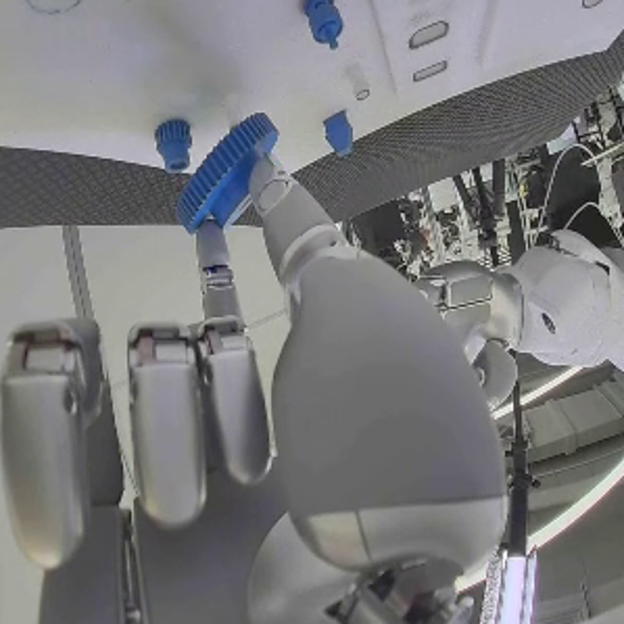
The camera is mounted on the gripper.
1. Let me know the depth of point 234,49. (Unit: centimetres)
approximately 10.7 cm
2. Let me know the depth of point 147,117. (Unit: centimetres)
approximately 12.5 cm
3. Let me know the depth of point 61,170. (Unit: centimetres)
approximately 12.7 cm
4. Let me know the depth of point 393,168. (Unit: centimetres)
approximately 39.0 cm
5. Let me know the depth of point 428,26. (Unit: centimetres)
approximately 11.4 cm
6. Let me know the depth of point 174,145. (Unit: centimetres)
approximately 13.9 cm
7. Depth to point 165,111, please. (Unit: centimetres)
approximately 12.7 cm
